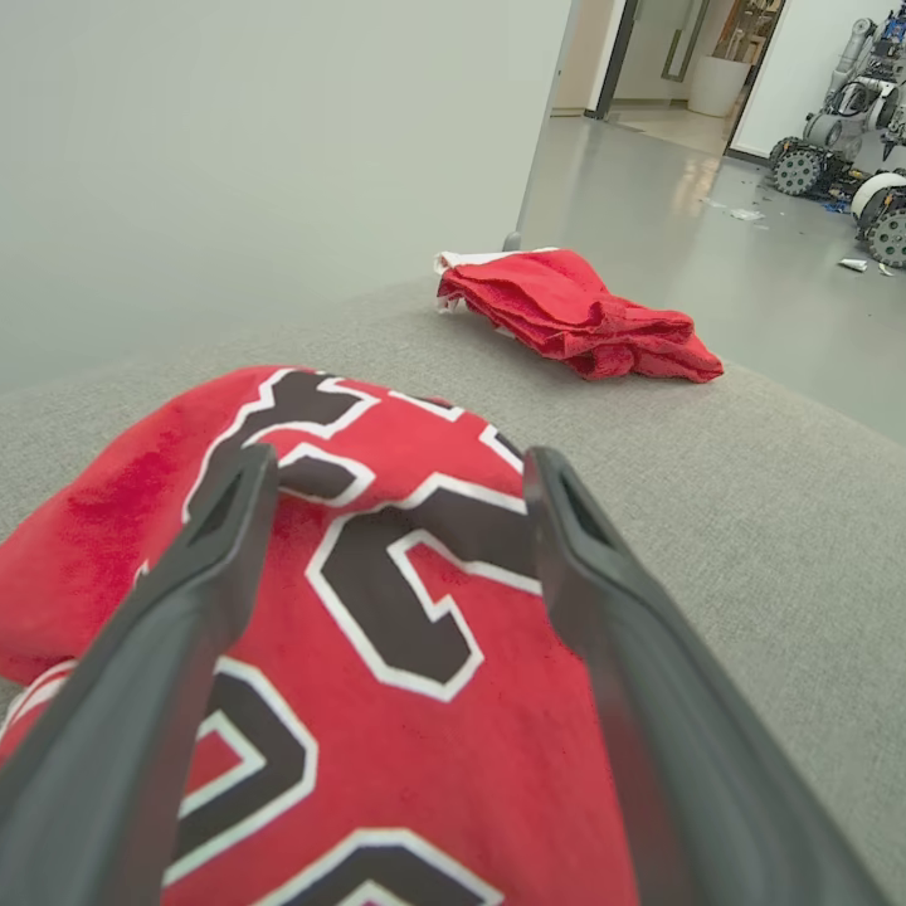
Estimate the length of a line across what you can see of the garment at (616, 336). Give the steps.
Actual span ≈ 18.7 cm
Opposite edges: (471, 255), (698, 382)
Span in pixels = √((698 − 471)² + (382 − 255)²) = 260 px
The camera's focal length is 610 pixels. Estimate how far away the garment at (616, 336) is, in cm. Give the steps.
Distance = focal length × actual span ÷ span in pixels = 610 × 18.7 ÷ 260 = 43.9 cm
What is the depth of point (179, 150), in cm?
61.0
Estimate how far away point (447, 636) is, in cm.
11.2
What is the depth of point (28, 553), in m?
0.149
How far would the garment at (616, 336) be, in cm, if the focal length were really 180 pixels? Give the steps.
Distance = focal length × actual span ÷ span in pixels = 180 × 18.7 ÷ 260 = 12.9 cm
